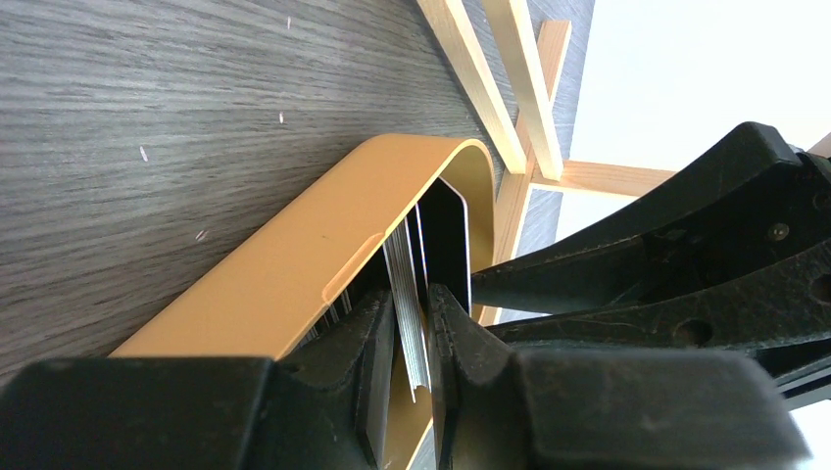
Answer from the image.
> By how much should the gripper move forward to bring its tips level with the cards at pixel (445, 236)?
1.4 cm
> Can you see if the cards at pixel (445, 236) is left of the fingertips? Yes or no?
No
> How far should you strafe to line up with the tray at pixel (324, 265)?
Left: 2.0 cm
